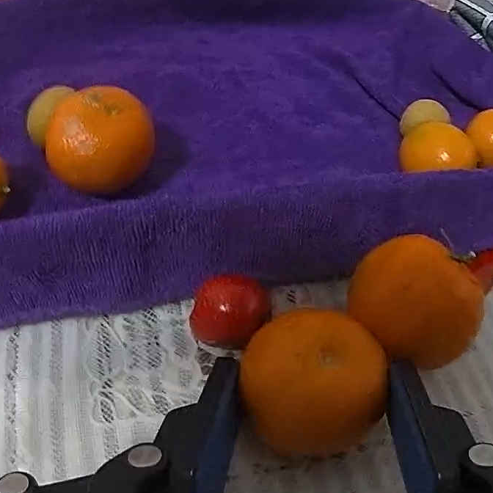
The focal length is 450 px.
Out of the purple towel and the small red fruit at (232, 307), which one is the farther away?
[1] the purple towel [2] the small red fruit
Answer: [1] the purple towel
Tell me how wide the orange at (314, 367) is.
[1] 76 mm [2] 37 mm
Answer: [2] 37 mm
